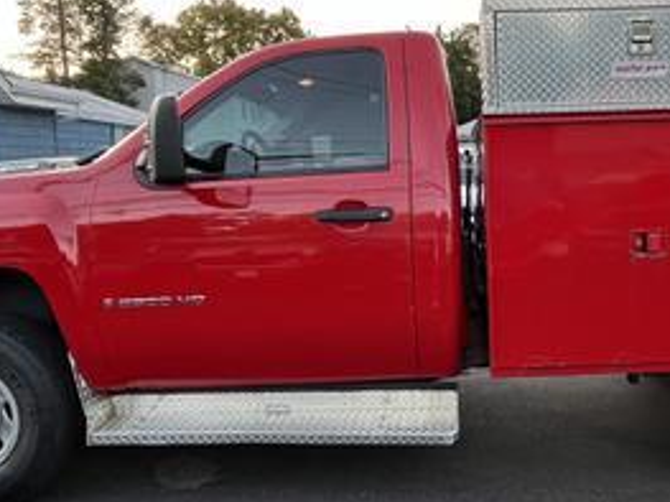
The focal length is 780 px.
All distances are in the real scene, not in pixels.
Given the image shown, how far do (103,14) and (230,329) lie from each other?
1599 inches

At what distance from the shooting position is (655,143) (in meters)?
3.24

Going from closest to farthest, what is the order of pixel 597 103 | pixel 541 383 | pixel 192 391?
pixel 597 103
pixel 192 391
pixel 541 383

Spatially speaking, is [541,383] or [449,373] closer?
[449,373]

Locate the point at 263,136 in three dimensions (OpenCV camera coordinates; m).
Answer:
(-0.31, -0.54, 3.75)

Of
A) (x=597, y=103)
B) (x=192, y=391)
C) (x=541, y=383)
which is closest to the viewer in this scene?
(x=597, y=103)

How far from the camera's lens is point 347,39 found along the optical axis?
146 inches

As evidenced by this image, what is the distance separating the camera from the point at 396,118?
3.61m

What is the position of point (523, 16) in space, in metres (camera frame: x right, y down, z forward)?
(0.81, -1.01, 3.26)

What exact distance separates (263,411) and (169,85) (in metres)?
34.5

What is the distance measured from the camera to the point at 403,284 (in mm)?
3582

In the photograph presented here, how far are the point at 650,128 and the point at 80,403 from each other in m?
3.00

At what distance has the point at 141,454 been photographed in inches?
185

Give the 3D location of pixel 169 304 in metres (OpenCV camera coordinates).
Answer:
(-0.73, 0.24, 3.77)

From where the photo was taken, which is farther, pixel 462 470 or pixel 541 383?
pixel 541 383

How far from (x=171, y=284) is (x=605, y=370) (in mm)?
2019

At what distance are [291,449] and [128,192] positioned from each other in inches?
70.4

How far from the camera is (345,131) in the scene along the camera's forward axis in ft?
12.1

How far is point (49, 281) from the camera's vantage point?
3.87 m

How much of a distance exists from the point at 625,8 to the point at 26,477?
11.4ft

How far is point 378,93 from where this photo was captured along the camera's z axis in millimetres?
3655

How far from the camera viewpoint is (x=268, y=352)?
378 cm
